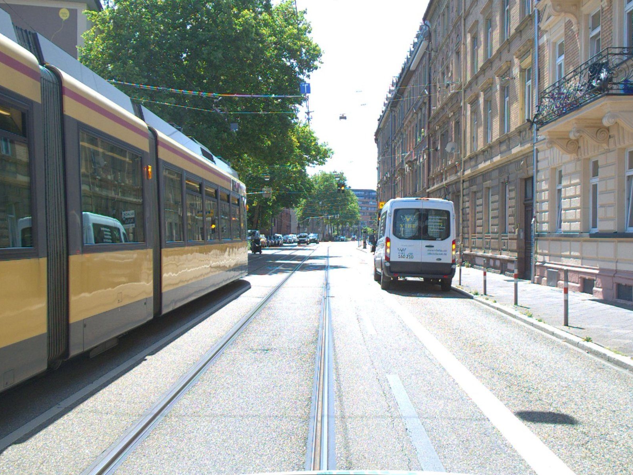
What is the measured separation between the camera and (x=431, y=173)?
4085cm

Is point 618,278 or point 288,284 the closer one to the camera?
point 618,278

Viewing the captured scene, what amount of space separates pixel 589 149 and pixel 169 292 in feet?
37.3

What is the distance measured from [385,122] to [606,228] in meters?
61.4

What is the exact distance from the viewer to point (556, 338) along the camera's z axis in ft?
33.1

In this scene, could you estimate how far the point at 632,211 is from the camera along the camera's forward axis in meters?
14.5

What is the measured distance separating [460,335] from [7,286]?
6.96 metres

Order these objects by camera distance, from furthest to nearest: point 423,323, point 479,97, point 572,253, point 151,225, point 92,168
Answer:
point 479,97 > point 572,253 > point 423,323 > point 151,225 > point 92,168

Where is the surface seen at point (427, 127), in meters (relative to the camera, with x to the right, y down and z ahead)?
(7.34, -6.92, 42.00)

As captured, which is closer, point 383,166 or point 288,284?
point 288,284

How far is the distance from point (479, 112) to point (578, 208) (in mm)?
12014

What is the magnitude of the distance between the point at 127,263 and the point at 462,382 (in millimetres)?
4224

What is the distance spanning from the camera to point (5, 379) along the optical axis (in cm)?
495

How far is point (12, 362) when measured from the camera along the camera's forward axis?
5063 mm

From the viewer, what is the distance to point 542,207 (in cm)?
1952

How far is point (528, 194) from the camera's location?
2208cm

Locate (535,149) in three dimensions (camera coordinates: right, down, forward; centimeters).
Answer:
(692, -265, 2001)

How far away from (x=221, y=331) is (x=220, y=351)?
1554 millimetres

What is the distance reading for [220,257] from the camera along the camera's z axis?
14.7 metres

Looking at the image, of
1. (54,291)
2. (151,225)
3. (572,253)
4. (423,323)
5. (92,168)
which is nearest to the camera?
(54,291)

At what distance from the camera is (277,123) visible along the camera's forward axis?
116 feet

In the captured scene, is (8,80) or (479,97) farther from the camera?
(479,97)

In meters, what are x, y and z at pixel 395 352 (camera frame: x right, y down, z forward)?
(1.03, 1.43, 8.30)
